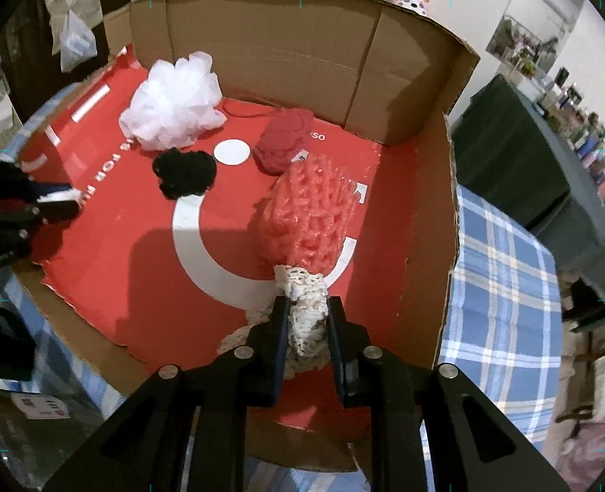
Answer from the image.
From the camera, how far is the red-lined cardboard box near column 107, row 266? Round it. 0.14 meters
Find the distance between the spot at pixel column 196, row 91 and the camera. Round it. 0.16 meters
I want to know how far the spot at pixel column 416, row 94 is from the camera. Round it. 0.17 meters
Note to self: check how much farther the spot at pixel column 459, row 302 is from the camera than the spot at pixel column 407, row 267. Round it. 0.04 meters
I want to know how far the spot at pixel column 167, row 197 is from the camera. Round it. 0.17 meters
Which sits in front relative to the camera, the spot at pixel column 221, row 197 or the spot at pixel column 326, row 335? the spot at pixel column 326, row 335
